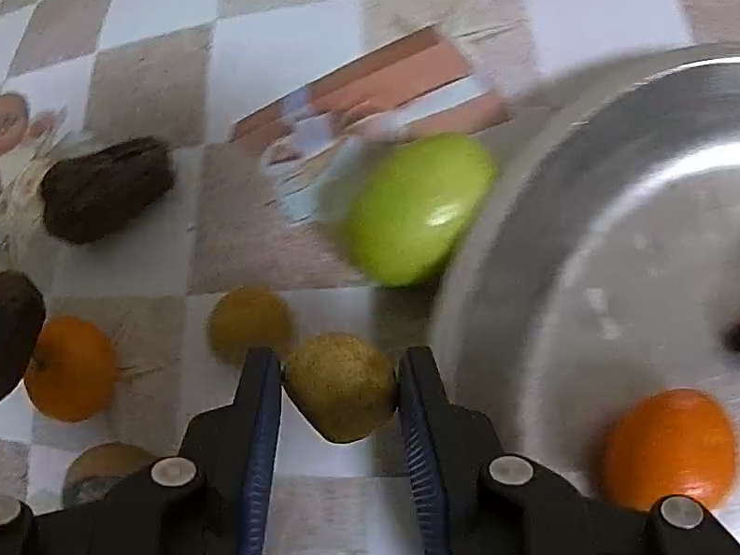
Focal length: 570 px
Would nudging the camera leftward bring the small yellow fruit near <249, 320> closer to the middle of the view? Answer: yes
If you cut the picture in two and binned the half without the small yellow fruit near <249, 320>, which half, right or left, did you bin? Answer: right
